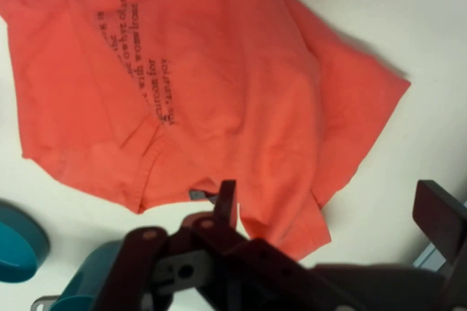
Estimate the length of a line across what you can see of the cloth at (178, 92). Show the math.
Physical span ≈ 32.3 cm
Opposite edges: (9, 44), (370, 147)
Apparent span = sqrt((370 - 9)^2 + (147 - 44)^2) = 375 px
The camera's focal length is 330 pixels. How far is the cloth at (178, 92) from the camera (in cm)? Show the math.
Distance from the camera = focal length * physical span / apparent span = 330 * 32.3 / 375 = 28.4 cm
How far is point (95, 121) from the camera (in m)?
0.317
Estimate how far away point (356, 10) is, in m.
0.259
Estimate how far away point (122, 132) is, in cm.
31.8
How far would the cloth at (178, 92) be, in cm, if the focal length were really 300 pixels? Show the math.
Distance from the camera = focal length * physical span / apparent span = 300 * 32.3 / 375 = 25.8 cm
